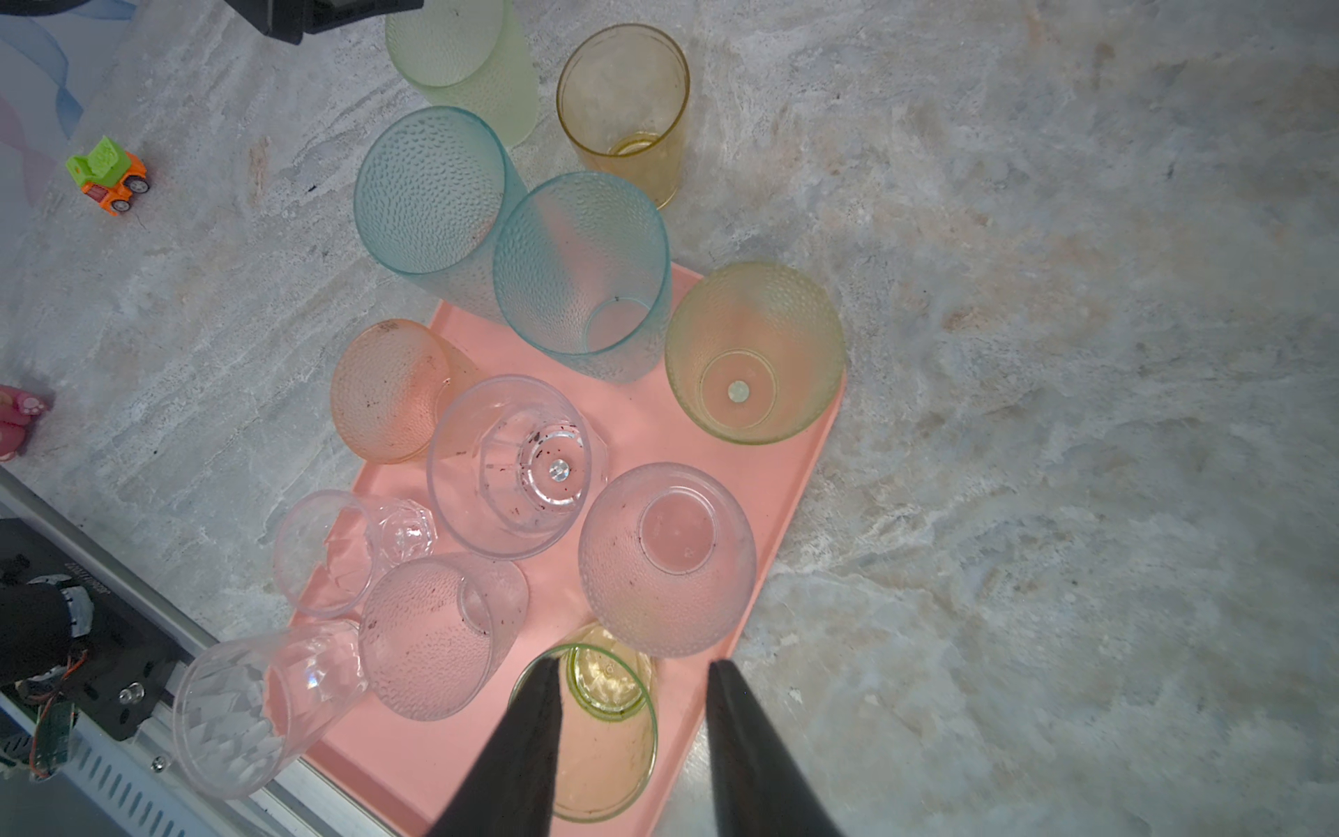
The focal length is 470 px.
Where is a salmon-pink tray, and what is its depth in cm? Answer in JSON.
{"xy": [397, 762], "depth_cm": 31.1}
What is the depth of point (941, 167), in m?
0.301
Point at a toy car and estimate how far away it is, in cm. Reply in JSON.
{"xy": [109, 172], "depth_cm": 37.8}
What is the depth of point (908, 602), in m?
0.277
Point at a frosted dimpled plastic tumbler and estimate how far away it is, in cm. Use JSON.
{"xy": [583, 242], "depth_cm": 20.8}
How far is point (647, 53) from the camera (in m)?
0.262
